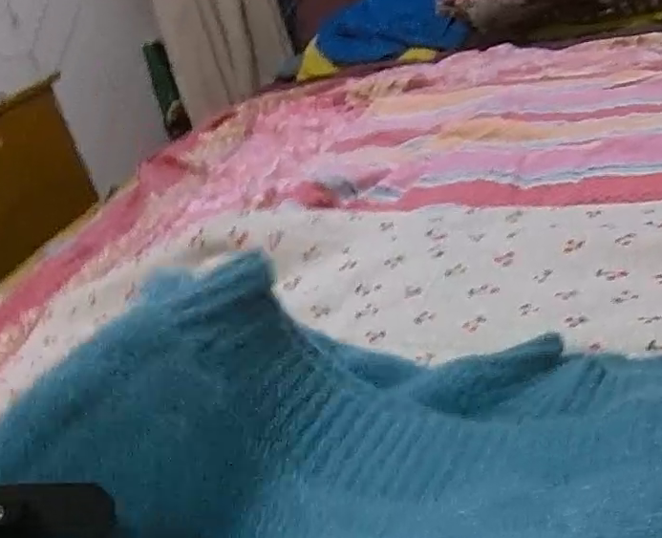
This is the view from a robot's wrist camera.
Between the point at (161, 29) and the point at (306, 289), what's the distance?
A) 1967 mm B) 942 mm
A
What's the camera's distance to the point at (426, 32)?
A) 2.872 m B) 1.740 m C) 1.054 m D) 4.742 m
B
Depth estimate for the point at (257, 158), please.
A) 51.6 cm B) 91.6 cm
B
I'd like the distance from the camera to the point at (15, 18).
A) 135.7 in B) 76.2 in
B
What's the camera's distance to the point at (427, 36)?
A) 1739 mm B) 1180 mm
A
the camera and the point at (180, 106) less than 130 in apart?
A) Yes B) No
A
